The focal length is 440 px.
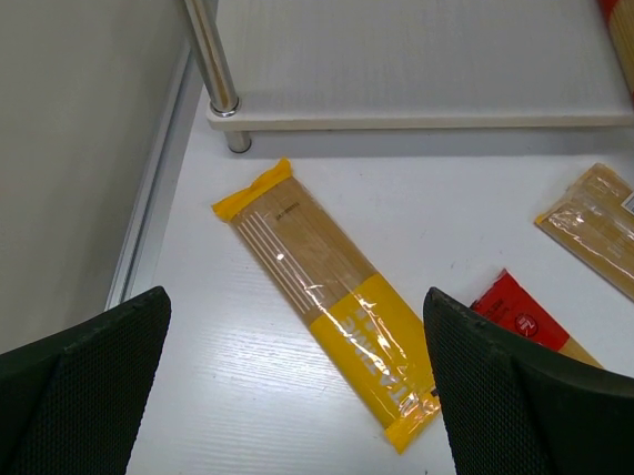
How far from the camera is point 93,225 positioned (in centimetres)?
43.7

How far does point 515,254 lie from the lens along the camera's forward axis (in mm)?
427

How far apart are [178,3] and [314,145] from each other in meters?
0.211

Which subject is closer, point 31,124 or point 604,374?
point 604,374

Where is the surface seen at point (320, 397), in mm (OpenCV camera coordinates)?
(3, 141, 381)

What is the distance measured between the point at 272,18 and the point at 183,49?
16.4 cm

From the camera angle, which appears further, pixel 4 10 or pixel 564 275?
pixel 564 275

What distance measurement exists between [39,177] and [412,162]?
35.1cm

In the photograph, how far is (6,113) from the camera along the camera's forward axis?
0.310 m

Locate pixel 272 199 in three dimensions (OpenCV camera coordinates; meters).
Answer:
(-0.044, -0.037, 0.428)

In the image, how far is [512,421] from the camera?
0.076 meters

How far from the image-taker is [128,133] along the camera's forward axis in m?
0.479

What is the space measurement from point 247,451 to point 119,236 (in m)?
0.272

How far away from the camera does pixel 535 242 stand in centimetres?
43.1

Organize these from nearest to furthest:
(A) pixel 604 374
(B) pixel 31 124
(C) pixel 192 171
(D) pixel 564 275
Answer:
(A) pixel 604 374, (B) pixel 31 124, (D) pixel 564 275, (C) pixel 192 171

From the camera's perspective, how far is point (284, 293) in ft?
1.327

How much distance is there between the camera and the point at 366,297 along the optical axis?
1.277 feet

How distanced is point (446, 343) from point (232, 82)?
34.4 centimetres

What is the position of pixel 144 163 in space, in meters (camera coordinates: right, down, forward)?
(-0.203, -0.087, 0.512)

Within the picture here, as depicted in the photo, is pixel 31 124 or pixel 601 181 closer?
pixel 31 124

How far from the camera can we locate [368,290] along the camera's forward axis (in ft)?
1.287

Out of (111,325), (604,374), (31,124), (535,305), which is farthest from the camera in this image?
(535,305)

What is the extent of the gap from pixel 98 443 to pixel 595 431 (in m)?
0.102
